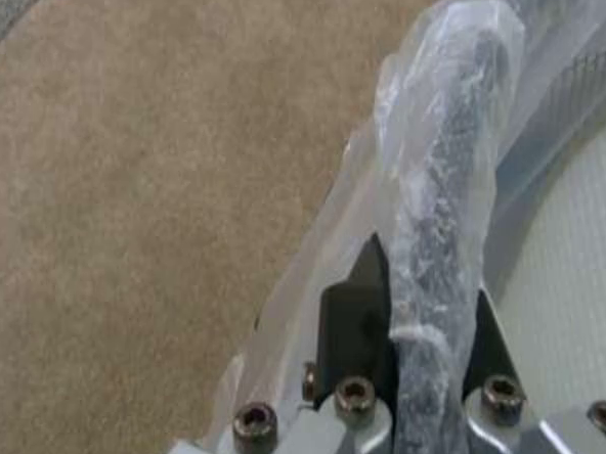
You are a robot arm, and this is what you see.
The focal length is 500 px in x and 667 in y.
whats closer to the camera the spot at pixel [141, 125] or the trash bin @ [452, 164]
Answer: The trash bin @ [452, 164]
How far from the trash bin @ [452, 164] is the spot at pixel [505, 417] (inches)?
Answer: 1.7 inches
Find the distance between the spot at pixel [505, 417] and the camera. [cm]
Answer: 8.8 centimetres
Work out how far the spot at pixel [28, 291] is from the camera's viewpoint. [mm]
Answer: 425 millimetres
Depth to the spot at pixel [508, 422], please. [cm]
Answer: 8.8 centimetres
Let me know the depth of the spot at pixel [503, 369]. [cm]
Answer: 10.0 centimetres
